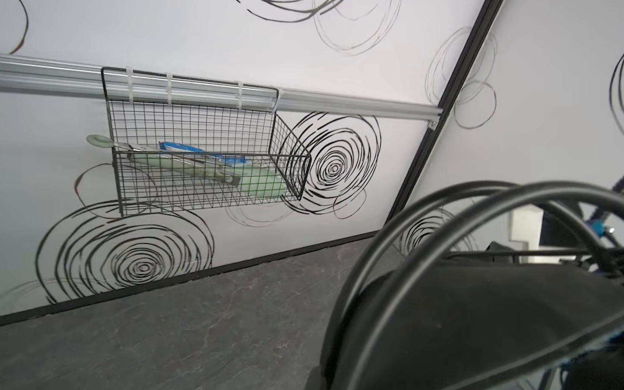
(1) please estimate depth for the point at (536, 156)
No need to be exact.
Solution: 64 cm
(2) Does the gap between the lens and the point at (21, 221) exceed 130 cm?
Solution: no
(3) I need to know if the point at (545, 74) is closer than 100 cm to the camera.
Solution: yes
(4) Is the point at (144, 351) more distant from the camera than 100 cm?
Solution: no
